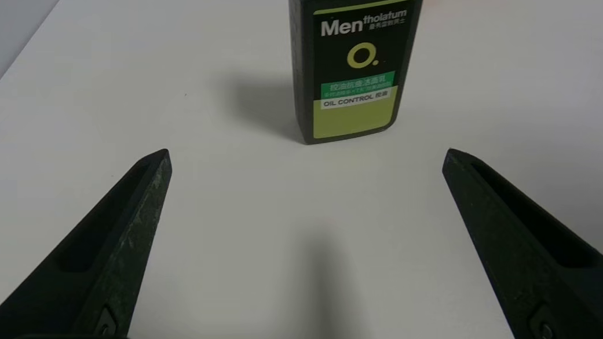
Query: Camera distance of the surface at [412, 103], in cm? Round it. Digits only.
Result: 28
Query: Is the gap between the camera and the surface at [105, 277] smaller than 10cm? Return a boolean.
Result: True
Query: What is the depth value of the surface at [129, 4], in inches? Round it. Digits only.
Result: 15
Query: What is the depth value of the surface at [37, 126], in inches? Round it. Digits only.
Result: 11
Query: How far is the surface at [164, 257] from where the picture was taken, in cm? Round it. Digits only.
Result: 20
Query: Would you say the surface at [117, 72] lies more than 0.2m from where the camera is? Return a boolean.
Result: True
